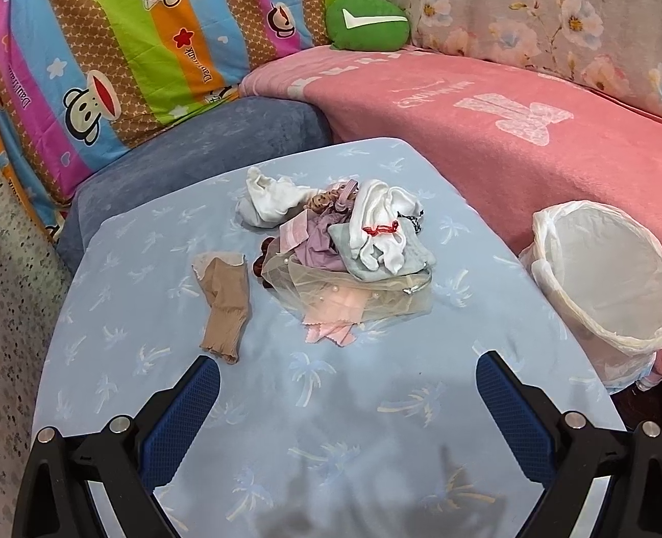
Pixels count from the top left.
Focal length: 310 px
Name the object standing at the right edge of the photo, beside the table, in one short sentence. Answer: It is a waste bin lined with a whitish plastic bag.
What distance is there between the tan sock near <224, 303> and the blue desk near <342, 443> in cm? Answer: ~17.7 cm
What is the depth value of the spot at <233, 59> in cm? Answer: ~88.1 cm
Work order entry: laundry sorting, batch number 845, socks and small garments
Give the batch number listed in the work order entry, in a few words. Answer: Batch number 845
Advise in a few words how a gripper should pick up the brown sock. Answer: Pinch the fabric gently and lift.
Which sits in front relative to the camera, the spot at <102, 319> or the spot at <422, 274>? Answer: the spot at <422, 274>
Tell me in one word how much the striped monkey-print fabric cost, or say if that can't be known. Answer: Unknown
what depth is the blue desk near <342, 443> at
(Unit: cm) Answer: ~22.2 cm
